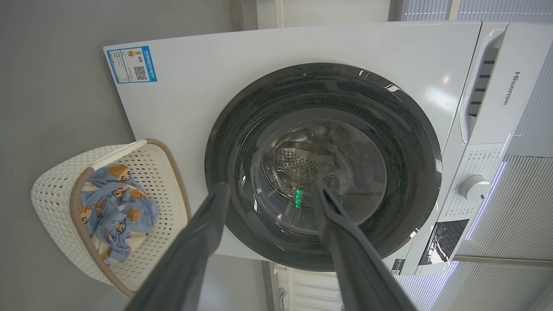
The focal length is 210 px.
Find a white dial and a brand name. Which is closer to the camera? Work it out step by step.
White dial: at (474, 187), depth ≈ 38.0 cm
Brand name: at (511, 88), depth ≈ 28.2 cm
Depths: 28.2 < 38.0
Closer to the camera: brand name
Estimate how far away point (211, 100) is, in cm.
37.5
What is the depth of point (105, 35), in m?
0.39
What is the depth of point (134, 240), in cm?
43.3
